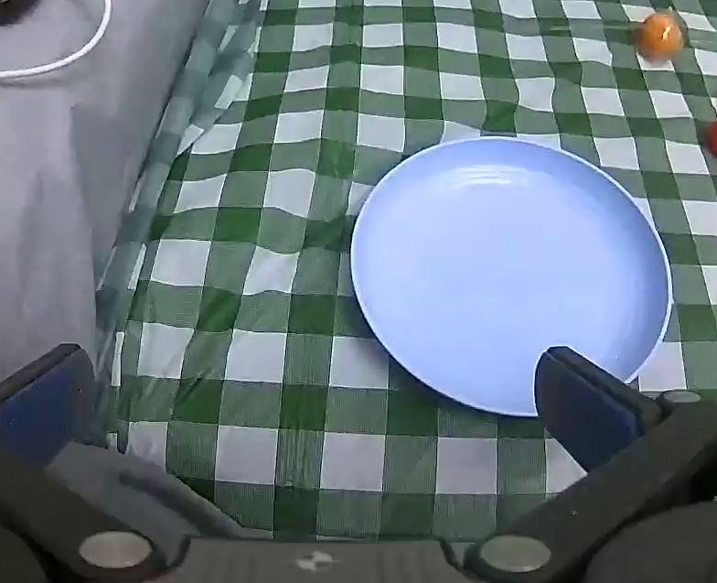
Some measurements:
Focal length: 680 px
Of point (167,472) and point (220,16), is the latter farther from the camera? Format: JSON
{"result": true}
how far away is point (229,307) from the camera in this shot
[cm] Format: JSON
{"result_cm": 38.5}
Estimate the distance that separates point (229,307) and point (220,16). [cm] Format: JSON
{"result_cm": 24.7}
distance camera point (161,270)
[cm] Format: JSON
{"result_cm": 38.5}
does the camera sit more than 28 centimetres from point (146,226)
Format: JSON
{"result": true}
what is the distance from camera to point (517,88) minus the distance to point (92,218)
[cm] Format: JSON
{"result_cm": 14.8}
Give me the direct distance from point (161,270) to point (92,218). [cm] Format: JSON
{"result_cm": 5.5}
